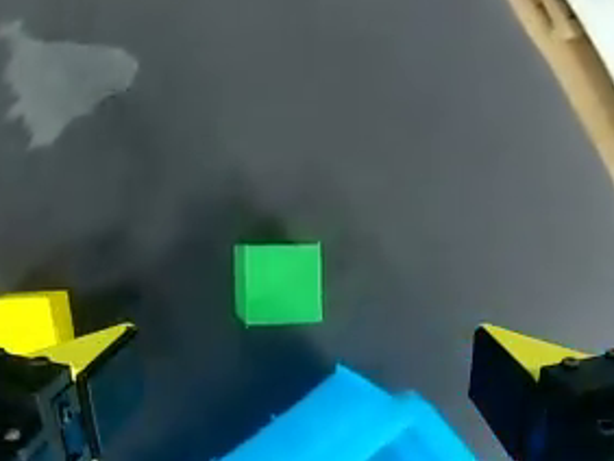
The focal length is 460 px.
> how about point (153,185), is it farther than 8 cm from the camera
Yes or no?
yes
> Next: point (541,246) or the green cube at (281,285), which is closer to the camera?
the green cube at (281,285)
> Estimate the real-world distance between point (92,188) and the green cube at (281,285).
9.0 cm
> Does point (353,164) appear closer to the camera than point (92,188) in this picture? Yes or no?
no
